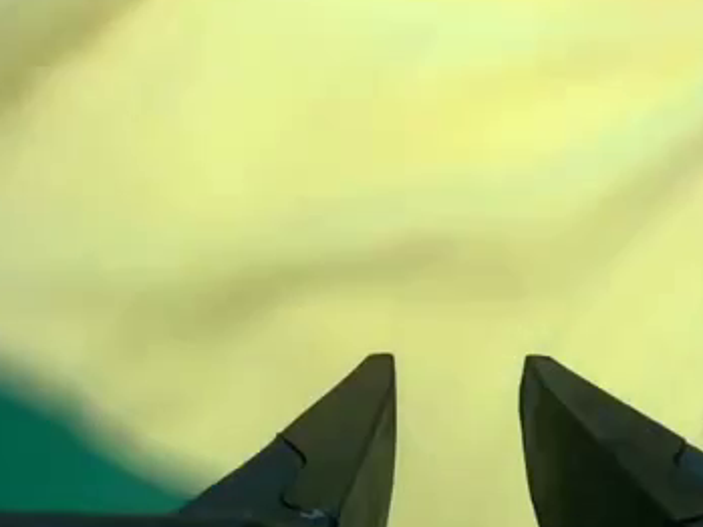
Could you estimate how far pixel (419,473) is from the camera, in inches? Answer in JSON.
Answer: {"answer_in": 6.7}
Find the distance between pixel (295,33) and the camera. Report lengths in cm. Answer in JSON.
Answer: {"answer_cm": 19.8}
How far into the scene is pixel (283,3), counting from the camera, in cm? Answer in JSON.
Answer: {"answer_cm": 20.0}
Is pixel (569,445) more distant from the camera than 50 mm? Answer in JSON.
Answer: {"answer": true}
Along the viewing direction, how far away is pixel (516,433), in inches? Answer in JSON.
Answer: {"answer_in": 6.8}
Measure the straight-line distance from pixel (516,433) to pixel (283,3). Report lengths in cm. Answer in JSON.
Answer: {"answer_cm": 14.4}
